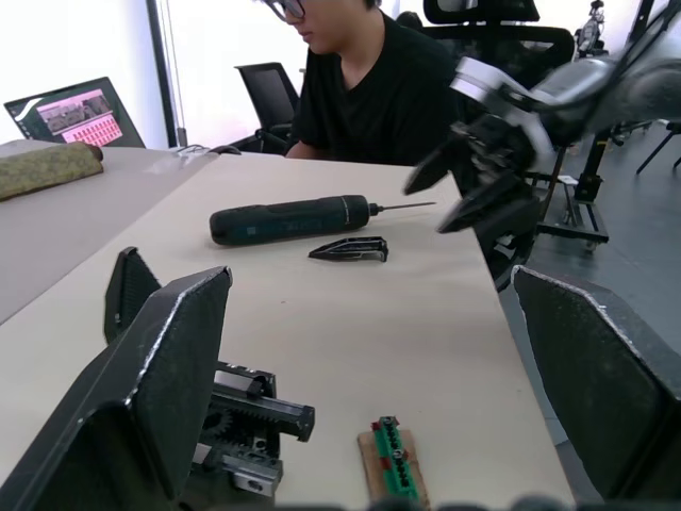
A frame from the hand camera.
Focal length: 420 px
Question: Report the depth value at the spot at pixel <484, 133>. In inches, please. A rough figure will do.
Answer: 13

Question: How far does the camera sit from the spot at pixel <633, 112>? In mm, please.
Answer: 303

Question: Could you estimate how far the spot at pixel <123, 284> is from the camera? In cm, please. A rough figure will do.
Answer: 14

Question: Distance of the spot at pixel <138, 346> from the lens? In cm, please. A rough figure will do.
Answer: 6

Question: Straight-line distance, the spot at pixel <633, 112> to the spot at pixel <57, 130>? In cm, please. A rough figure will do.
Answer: 102

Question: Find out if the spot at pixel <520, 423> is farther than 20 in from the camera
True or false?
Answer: False

